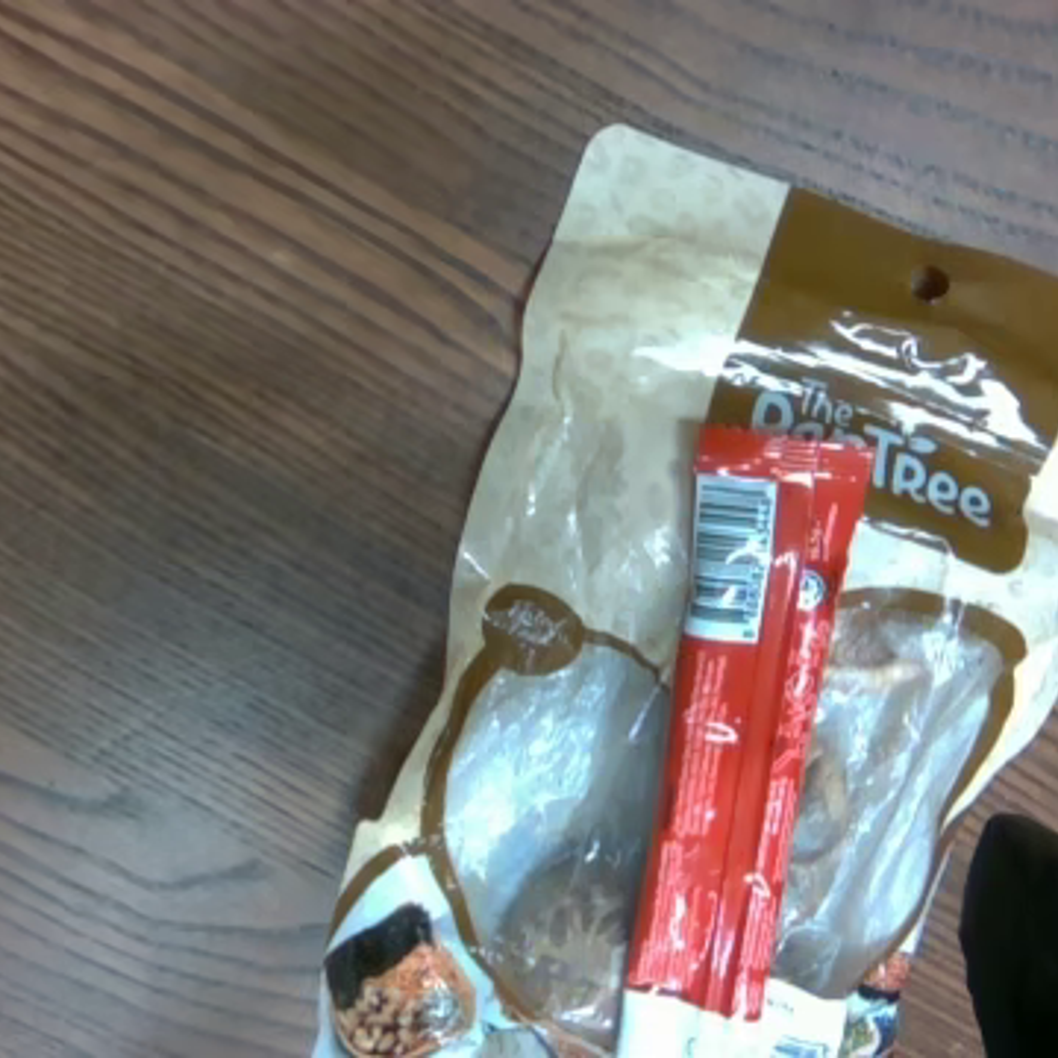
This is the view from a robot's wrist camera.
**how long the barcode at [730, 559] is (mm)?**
Best guess, 32 millimeters.

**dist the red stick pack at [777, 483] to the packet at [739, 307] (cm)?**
They're about 3.9 centimeters apart.

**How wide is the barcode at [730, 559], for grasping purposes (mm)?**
I'd say 14 millimeters.

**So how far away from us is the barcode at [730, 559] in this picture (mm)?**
Looks like 189 millimeters.

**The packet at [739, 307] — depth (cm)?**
Approximately 19.7 centimeters.

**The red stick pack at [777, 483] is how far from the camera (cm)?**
Depth: 18.6 centimeters.

